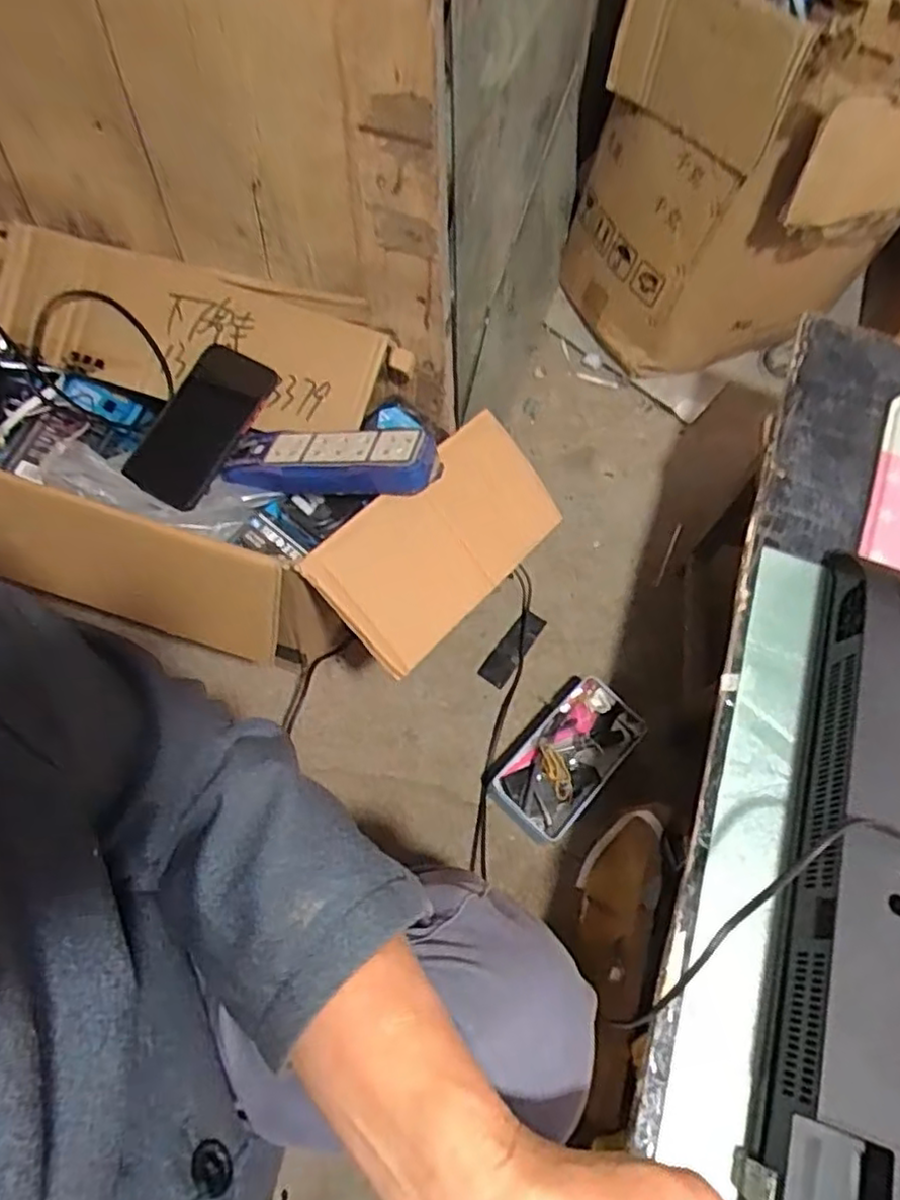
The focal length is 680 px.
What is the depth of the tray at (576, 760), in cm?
82.2
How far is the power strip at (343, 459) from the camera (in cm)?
62.5
